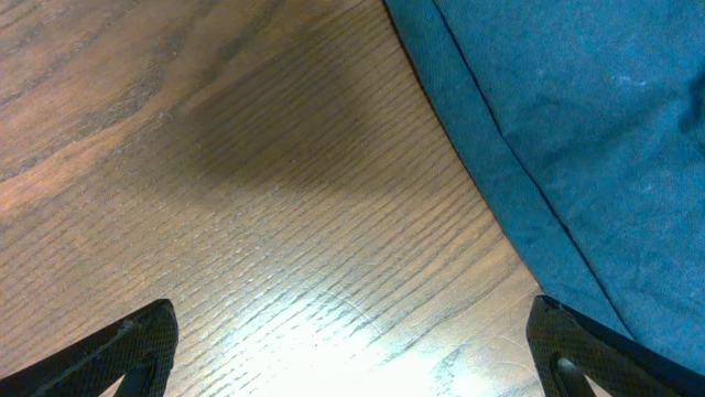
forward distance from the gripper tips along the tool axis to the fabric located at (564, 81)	4.7 inches
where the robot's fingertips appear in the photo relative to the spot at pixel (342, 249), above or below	Below
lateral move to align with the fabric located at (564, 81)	Right 4.3 inches
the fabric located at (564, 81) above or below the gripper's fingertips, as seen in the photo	Above
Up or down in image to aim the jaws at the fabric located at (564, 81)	Up
